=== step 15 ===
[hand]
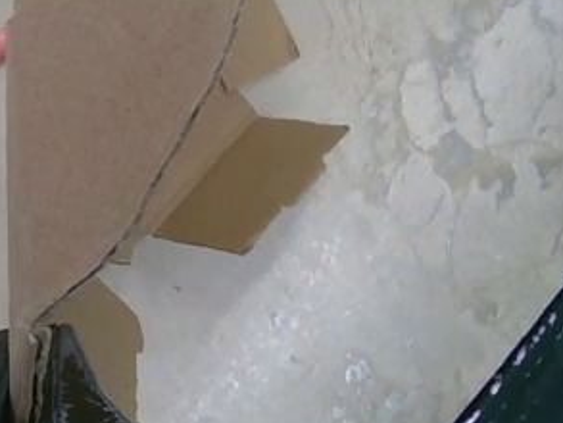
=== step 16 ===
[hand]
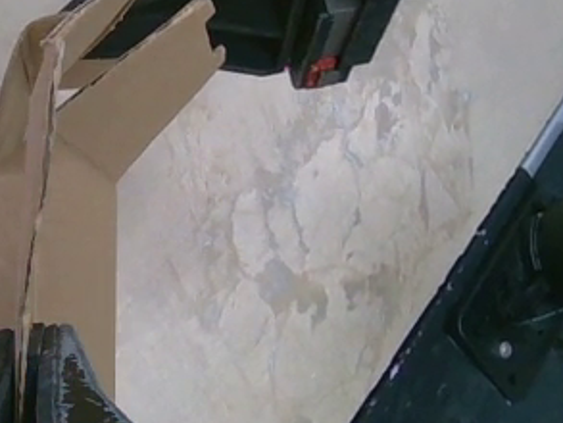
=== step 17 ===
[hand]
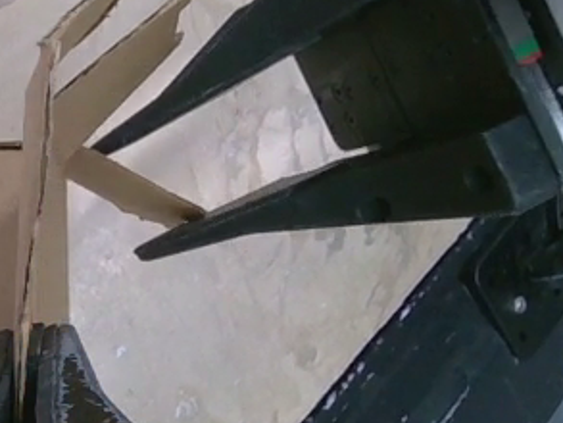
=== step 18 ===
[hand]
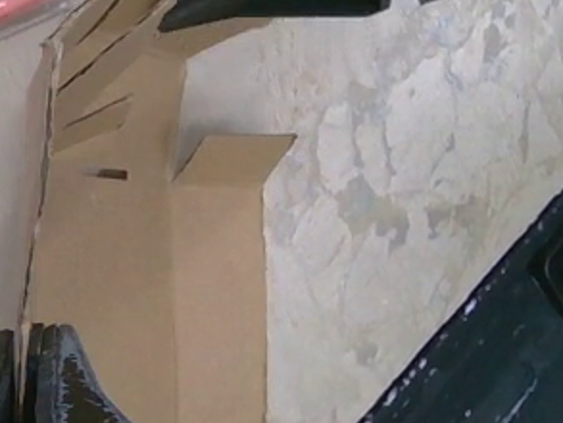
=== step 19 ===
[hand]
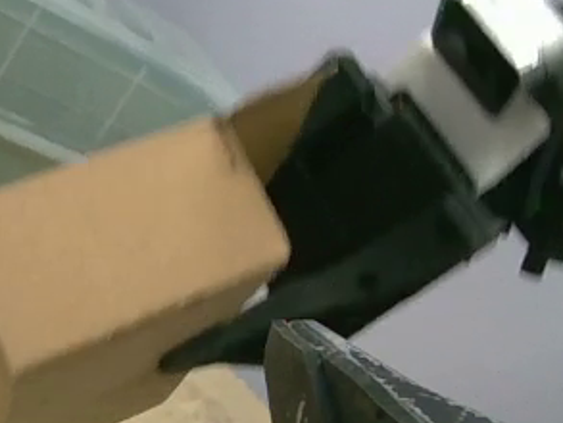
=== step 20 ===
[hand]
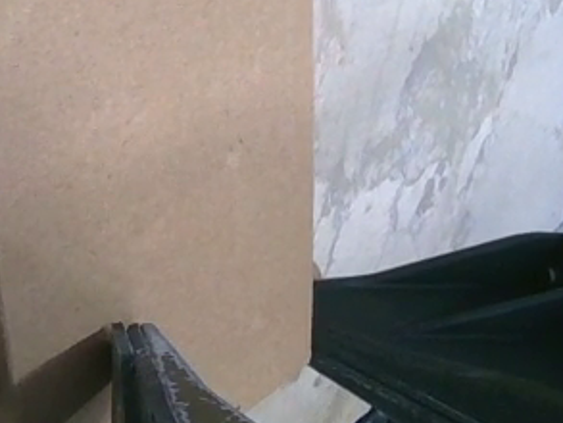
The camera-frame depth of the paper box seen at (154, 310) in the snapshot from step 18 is 0.36 m.
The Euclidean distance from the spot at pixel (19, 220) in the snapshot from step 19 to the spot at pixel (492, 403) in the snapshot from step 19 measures 0.67 m.
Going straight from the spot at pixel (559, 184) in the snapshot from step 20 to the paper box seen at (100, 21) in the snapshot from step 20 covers 0.56 m.
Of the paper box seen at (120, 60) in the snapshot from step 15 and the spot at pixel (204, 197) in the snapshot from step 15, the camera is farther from the spot at pixel (204, 197) in the snapshot from step 15.
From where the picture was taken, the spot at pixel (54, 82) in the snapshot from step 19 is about 0.63 m away.
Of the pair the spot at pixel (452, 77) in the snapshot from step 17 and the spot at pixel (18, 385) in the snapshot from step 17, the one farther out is the spot at pixel (452, 77) in the snapshot from step 17.
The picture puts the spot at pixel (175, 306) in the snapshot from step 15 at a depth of 0.37 m.
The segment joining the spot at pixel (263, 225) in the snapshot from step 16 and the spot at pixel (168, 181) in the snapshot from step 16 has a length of 0.06 m.
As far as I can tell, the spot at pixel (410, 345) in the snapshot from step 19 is 0.84 m from the camera.
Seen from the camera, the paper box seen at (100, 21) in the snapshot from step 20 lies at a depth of 0.13 m.
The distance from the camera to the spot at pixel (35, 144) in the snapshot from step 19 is 0.64 m.
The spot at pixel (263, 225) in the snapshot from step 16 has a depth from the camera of 0.45 m.
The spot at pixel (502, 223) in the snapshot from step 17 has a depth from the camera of 0.53 m.
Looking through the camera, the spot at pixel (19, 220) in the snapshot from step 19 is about 0.22 m away.
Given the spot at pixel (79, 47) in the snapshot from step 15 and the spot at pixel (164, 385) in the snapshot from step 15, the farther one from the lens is the spot at pixel (164, 385) in the snapshot from step 15.
